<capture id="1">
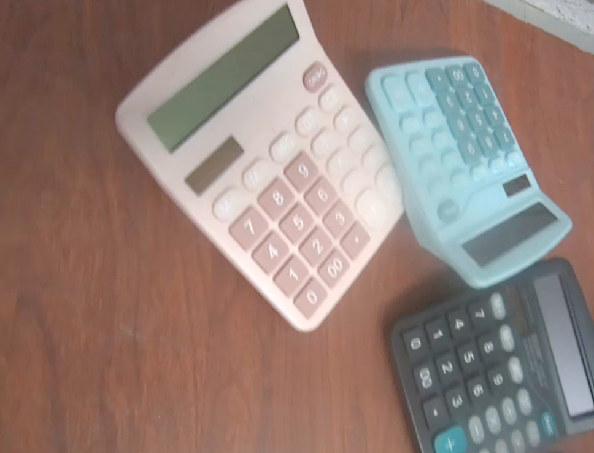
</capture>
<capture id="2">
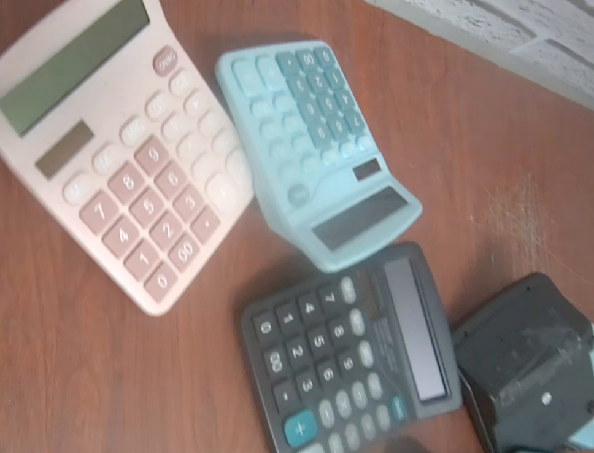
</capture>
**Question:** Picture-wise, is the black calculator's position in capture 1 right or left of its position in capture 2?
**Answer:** Right

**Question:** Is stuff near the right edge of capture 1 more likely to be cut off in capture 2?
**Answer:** No

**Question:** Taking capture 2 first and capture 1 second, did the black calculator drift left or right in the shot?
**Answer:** Right

